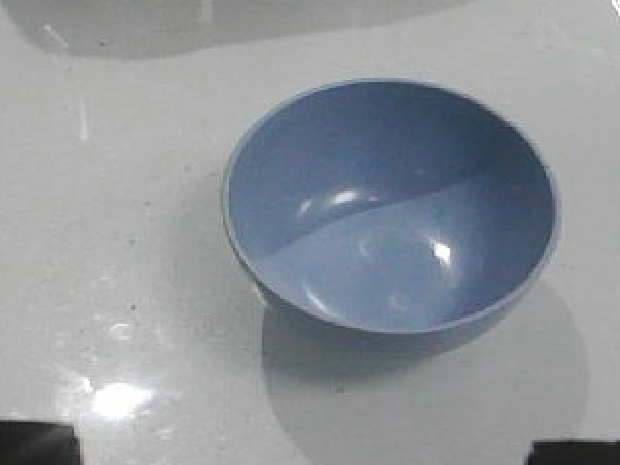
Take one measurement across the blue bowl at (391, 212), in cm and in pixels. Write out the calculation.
True size ≈ 13.3 cm
Edges: (228, 176), (553, 241)
Apparent size = √((553 − 228)² + (241 − 176)²) = 331 px
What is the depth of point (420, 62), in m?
0.53
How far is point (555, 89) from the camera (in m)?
0.52
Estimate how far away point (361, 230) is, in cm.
45.4
